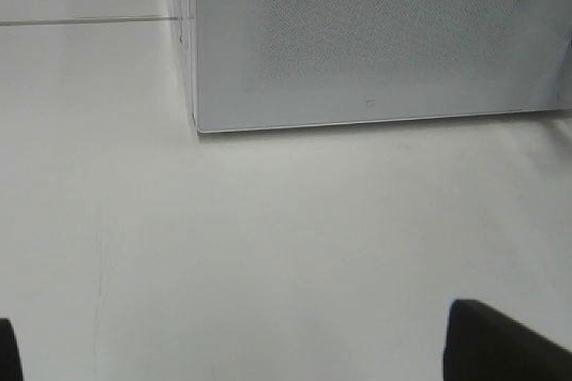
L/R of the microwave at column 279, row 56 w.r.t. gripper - right
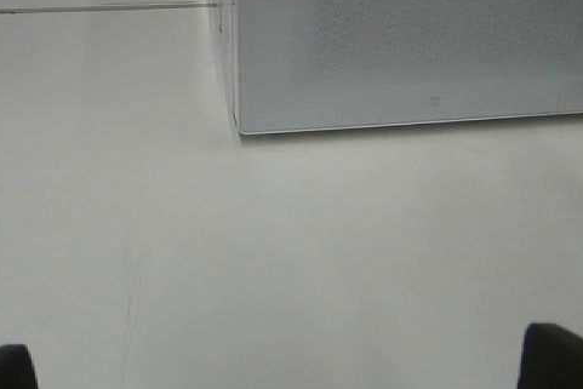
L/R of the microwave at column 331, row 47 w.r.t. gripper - right
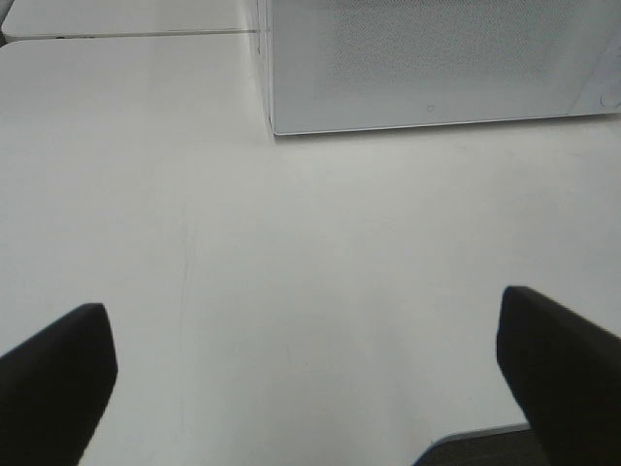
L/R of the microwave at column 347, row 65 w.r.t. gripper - right
